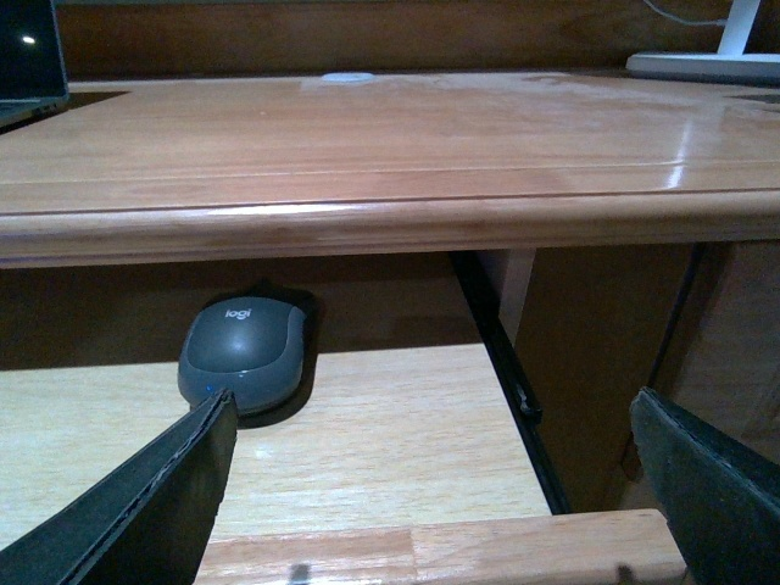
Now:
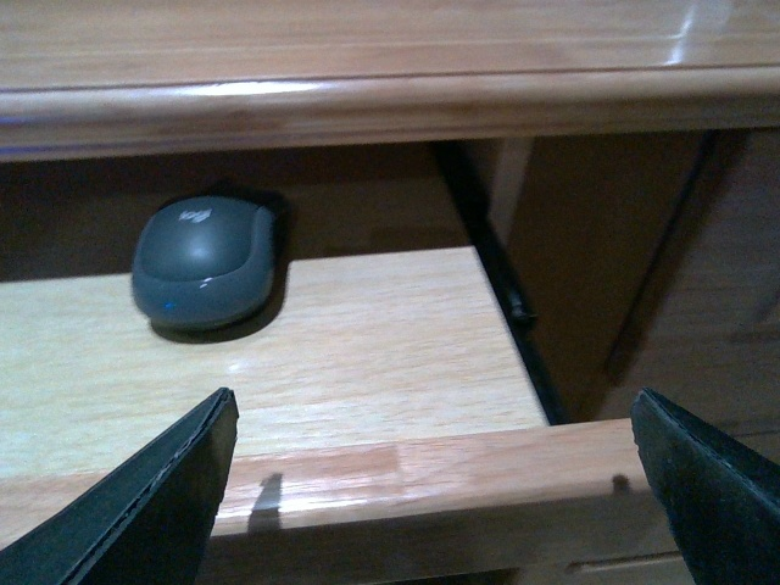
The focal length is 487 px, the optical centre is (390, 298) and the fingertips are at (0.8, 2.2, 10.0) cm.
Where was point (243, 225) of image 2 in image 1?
[278, 323]
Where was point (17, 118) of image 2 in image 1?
[99, 233]
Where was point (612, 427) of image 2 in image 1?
[611, 518]
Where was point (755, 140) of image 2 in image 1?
[739, 250]
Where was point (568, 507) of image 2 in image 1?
out of view
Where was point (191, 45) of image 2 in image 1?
[244, 170]
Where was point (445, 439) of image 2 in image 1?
[455, 524]
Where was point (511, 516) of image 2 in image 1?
out of view
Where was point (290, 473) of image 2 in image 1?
[314, 552]
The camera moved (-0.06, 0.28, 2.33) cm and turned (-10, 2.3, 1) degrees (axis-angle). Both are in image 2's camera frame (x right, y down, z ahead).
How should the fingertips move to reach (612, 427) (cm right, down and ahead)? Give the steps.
Same point in image 1: (611, 518)
Lens distortion: small
Corrected for the turn = (611, 518) rotated by (10, -2.3, -1) degrees = (579, 416)
Parallax in x = 579 - 612 = -33 px
Pixels from centre = 579 - 390 = 189 px
Depth = (focal length * move right - pixels from centre * move ahead) / parallax = (487 * (-0.06) - 189 * 2.33) / (-33) = (-29.22 - 440.37) / (-33) = -469.59 / (-33) = 14.2 cm
Right of the camera = (x - centre x) * depth / focal length = (612 - 390) * 14.2 / 487 = 6.5 cm
Down from the camera = (y - centre y) * depth / focal length = (427 - 298) * 14.2 / 487 = 3.8 cm
From the fingertips = (right, down, depth) - fingertips = (6.5, 3.8, 14.2) - (0.8, 2.2, 10.0) = (5.7, 1.6, 4.2) cm
If I closed now, would that point be between the fingertips? no
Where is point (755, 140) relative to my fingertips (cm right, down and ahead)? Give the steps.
Same point in image 1: (739, 250)
Lens distortion: small
Corrected for the turn = (739, 250) rotated by (10, -2.3, -1) degrees = (720, 158)
Parallax in x = 720 - 755 = -35 px
Pixels from centre = 720 - 390 = 330 px
Depth = (focal length * move right - pixels from centre * move ahead) / parallax = (487 * (-0.06) - 330 * 2.33) / (-35) = (-29.22 - 768.9) / (-35) = -798.12 / (-35) = 22.8 cm
Right of the camera: about 17.3 cm
Down from the camera: about -7.5 cm
From the fingertips = (right, down, depth) - fingertips = (17.3, -7.5, 22.8) - (0.8, 2.2, 10.0) = (16.5, -9.7, 12.8) cm
If I closed now, would that point be between the fingertips? no
